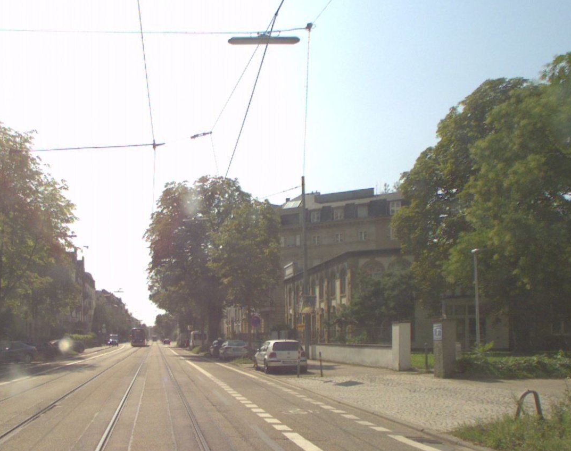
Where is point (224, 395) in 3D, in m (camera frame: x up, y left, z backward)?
(-4.27, 1.49, -12.89)

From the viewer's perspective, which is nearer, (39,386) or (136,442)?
(136,442)

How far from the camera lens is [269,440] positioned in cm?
733

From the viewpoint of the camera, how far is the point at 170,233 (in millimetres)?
42730

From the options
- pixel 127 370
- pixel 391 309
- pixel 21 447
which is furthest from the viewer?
pixel 391 309

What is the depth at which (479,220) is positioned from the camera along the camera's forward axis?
86.2ft

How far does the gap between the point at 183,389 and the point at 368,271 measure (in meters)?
30.9

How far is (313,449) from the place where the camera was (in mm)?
7003

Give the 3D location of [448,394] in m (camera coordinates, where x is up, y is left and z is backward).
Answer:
(-4.31, -4.06, -14.05)

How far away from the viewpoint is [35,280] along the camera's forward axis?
36.1m

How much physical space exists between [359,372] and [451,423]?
1102cm

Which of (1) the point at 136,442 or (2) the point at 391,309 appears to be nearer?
(1) the point at 136,442

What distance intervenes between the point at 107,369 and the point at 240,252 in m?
10.2

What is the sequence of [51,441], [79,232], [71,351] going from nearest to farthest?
[51,441], [79,232], [71,351]

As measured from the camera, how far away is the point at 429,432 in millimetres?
9223

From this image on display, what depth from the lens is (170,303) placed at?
7447 cm

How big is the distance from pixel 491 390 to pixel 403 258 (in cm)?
2842

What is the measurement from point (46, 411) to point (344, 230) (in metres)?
63.7

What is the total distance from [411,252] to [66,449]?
38710mm

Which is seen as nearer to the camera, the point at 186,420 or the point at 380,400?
the point at 186,420

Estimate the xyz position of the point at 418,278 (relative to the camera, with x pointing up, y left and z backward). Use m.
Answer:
(-3.55, -8.05, -35.95)

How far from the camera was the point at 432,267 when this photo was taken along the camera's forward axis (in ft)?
139

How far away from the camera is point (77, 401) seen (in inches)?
429
